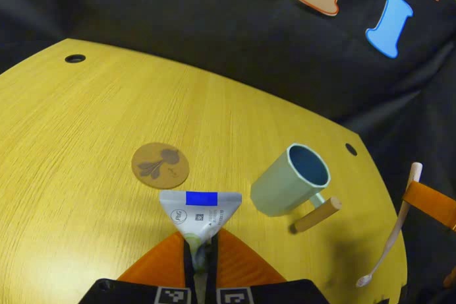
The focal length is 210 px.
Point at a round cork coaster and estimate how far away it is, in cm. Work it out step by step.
Location: (161, 165)
Endpoints: (132, 159), (189, 173)
Size in the image = √((189 − 132)² + (173 − 159)²) = 59 px
True size ≈ 8.2 cm
Distance from the camera = focal length × true size ÷ size in the image = 210 × 8.2 ÷ 59 = 29.2 cm
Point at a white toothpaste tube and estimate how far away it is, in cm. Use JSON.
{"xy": [199, 210], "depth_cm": 12.8}
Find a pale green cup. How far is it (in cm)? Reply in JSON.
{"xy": [291, 181], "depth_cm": 22.7}
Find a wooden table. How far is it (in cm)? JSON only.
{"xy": [47, 154], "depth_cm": 22.9}
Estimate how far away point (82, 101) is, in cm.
32.2
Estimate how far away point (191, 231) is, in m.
0.119
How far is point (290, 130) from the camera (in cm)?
48.6
